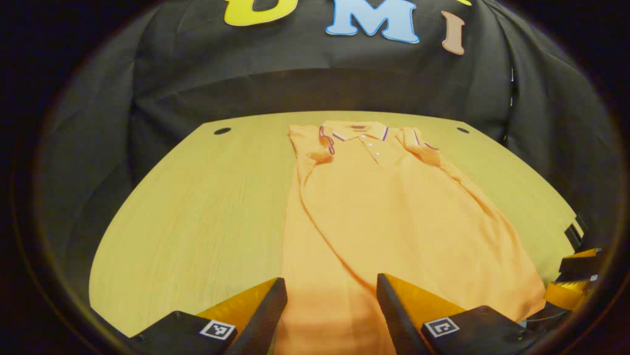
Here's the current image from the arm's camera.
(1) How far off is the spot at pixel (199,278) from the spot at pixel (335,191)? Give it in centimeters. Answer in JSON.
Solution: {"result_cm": 23.3}
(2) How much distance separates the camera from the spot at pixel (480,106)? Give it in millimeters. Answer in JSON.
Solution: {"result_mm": 646}
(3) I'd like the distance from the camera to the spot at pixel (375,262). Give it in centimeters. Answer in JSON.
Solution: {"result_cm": 18.5}
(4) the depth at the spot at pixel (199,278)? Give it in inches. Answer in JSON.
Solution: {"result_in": 6.7}
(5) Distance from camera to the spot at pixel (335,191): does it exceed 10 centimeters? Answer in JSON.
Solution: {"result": true}
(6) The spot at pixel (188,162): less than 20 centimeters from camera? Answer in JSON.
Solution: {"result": false}
